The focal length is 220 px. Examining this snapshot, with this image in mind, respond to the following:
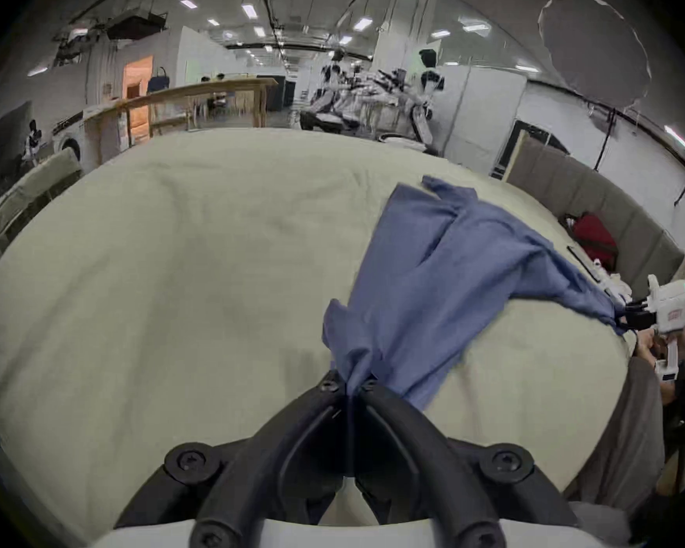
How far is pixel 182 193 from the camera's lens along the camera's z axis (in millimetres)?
261

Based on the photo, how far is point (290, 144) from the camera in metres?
0.555

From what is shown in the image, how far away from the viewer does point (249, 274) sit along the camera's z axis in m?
0.172

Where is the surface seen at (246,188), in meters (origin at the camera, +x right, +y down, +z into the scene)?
(-0.139, -0.123, 0.289)

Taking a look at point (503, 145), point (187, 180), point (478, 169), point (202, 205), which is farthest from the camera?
point (478, 169)

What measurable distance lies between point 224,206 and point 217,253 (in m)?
0.093

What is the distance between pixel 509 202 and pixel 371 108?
3954mm

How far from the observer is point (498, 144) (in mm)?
2000

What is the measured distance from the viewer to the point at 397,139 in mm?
2171

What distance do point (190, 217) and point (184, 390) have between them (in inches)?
7.86

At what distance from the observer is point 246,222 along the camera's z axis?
225mm

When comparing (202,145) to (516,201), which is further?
(516,201)

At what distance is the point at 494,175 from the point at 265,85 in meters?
2.797

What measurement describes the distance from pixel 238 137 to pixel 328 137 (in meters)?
0.345

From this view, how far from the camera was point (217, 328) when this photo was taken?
5.37 inches

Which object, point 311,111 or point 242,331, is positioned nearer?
point 242,331

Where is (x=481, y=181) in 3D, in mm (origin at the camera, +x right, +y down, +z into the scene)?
(582, -390, 764)

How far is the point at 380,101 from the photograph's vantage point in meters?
3.051

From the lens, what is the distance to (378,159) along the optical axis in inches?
22.35

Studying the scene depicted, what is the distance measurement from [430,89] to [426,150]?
719mm

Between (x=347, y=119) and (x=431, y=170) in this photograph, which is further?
(x=347, y=119)

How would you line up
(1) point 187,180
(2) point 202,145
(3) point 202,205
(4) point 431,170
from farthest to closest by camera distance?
(4) point 431,170, (2) point 202,145, (1) point 187,180, (3) point 202,205

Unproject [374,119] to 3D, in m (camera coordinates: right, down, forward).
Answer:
(0.578, -2.915, 3.501)
